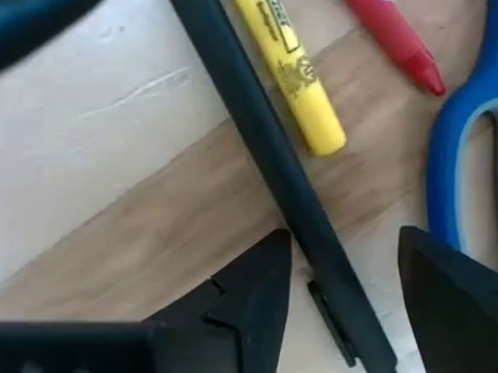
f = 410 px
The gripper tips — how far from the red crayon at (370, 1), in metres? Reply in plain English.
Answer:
Straight-line range from the fingertips to the red crayon at (370, 1): 0.063 m.
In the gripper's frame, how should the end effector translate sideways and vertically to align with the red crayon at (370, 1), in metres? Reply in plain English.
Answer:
In the gripper frame, pointing the fingers straight at the red crayon at (370, 1) calls for a shift of 0.005 m to the right and 0.062 m up.
